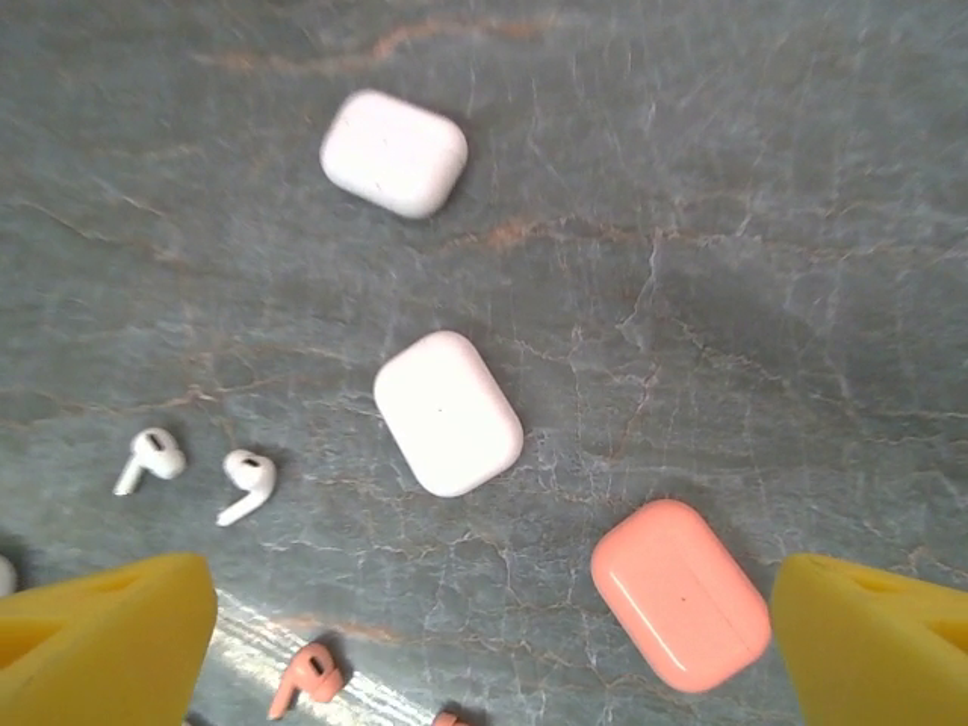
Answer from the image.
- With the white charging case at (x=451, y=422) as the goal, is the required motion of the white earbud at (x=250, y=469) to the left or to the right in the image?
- Right.
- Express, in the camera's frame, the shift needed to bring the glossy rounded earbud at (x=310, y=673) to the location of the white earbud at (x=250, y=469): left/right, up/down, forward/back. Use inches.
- 1.1 in left / 2.9 in up / 0.6 in forward.
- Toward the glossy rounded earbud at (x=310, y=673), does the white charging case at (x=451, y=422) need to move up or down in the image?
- Down.
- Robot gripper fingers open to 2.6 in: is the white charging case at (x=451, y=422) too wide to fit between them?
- No.
